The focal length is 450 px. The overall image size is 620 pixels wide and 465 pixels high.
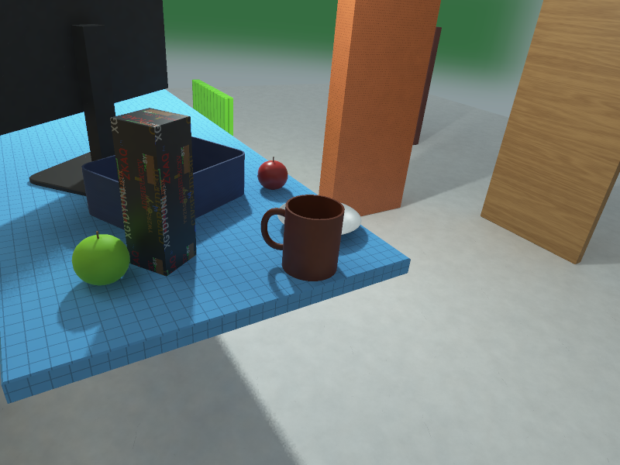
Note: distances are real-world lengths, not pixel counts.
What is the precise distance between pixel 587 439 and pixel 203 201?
128.6 cm

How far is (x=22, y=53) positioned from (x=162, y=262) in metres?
0.412

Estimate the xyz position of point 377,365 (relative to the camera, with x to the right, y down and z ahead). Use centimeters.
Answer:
(22.5, 44.0, 148.3)

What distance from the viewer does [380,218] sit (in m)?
2.475

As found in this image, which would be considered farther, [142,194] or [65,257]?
[65,257]

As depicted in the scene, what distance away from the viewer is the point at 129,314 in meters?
0.548

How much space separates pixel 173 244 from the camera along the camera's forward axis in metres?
0.617

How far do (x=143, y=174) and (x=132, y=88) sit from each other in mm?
497

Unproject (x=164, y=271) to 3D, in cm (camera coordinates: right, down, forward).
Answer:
(-20.1, 5.4, 62.0)

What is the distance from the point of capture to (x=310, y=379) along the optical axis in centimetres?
140.5

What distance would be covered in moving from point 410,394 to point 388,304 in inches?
17.62

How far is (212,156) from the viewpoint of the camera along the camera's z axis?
35.82 inches

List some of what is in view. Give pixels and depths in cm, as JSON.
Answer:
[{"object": "mug", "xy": [308, 235], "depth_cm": 60.7}, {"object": "monitor", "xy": [77, 69], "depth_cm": 80.5}, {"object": "box", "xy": [156, 187], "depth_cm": 56.1}]

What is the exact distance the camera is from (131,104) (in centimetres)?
143.5

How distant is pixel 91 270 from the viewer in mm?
558

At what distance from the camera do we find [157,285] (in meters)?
0.603

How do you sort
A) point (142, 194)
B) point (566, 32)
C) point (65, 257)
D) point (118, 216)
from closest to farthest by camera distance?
point (142, 194), point (65, 257), point (118, 216), point (566, 32)

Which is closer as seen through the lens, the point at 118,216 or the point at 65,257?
the point at 65,257
